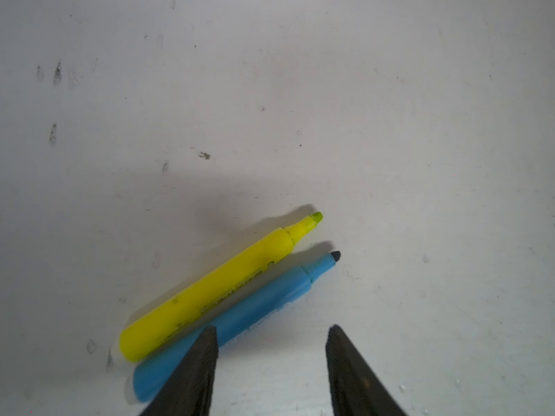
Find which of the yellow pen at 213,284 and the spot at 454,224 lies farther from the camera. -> The spot at 454,224, I'd say.
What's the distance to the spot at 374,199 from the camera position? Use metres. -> That's 0.160 m.
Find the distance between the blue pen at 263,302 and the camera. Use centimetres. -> Roughly 12.4 cm from the viewpoint.
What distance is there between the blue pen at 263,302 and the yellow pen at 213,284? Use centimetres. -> ~2.8 cm
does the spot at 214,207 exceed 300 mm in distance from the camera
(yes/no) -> no
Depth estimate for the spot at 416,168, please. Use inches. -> Approximately 6.7 in.
